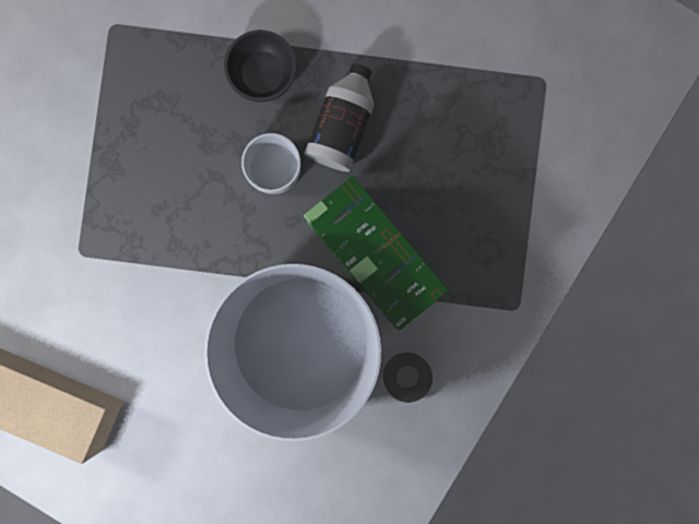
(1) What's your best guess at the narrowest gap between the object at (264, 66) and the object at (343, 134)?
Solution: 0.048 metres
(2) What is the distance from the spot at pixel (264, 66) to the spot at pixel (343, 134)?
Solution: 0.164 metres
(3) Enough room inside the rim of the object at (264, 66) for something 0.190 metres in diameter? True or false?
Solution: false
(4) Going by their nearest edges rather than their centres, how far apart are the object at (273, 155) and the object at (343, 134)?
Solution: 0.007 metres
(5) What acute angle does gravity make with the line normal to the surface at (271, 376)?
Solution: 0°
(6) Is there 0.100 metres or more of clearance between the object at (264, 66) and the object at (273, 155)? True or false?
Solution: false
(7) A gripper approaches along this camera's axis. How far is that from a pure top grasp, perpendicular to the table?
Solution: 2°
